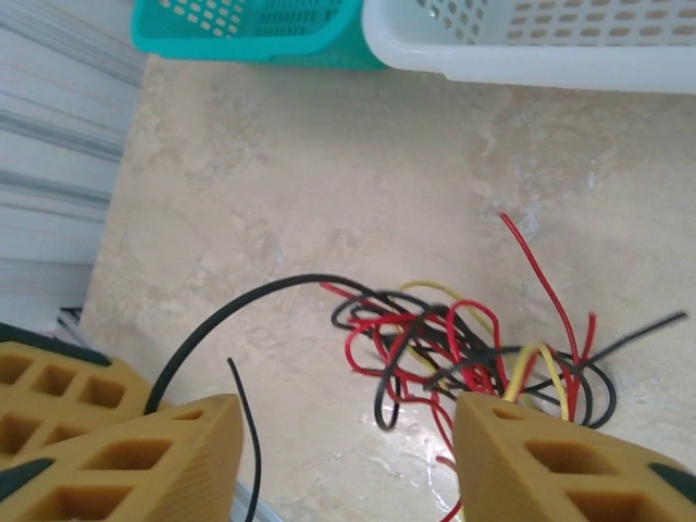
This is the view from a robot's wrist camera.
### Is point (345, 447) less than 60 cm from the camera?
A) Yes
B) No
A

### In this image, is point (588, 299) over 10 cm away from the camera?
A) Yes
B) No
A

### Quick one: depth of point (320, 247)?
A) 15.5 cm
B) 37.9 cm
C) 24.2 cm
B

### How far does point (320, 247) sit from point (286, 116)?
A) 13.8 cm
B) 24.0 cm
A

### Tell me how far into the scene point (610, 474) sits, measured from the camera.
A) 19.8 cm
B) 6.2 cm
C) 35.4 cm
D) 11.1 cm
B

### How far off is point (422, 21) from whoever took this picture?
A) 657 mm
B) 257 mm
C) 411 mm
B

